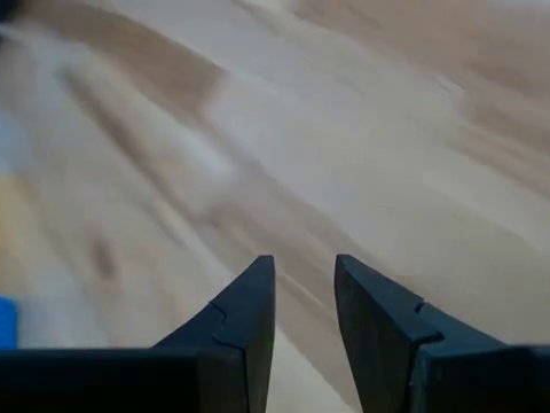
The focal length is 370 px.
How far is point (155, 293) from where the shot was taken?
224 mm

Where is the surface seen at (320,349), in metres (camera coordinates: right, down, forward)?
(0.019, 0.061, 0.160)

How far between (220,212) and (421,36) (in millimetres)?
132

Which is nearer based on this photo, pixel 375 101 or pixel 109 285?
pixel 375 101

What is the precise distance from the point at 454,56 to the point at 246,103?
0.110m

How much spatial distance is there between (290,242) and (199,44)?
161mm

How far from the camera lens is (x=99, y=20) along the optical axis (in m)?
0.354

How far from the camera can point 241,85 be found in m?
0.224

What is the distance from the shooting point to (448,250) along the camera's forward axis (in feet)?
0.462

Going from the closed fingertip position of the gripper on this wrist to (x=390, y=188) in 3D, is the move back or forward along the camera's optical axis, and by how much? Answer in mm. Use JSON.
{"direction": "forward", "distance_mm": 50}

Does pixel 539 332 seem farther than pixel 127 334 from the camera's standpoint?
No

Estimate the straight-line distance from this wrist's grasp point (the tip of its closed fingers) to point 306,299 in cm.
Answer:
6.4

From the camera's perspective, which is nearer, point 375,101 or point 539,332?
point 539,332

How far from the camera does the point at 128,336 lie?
22.8 cm

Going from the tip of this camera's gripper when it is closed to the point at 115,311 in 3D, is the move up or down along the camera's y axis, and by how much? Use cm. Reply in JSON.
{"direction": "down", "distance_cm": 4.9}

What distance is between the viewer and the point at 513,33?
14.5cm

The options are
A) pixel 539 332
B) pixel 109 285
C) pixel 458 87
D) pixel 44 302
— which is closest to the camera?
pixel 539 332

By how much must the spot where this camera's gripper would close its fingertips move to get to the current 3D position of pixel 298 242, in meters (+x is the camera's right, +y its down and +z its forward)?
(0.001, -0.002, 0.068)

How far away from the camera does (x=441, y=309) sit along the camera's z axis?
13.8 centimetres

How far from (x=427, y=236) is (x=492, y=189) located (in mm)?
28

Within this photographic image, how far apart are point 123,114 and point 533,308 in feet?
0.934

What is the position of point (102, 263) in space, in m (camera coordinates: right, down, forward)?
(-0.121, 0.040, 0.260)

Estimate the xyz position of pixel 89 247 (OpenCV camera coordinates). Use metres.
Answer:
(-0.137, 0.030, 0.274)

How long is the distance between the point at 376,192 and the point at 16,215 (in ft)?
1.158

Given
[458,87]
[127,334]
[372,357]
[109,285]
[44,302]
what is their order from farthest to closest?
1. [44,302]
2. [109,285]
3. [127,334]
4. [458,87]
5. [372,357]

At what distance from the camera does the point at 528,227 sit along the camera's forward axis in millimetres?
129

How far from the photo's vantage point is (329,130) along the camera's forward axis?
0.182 m
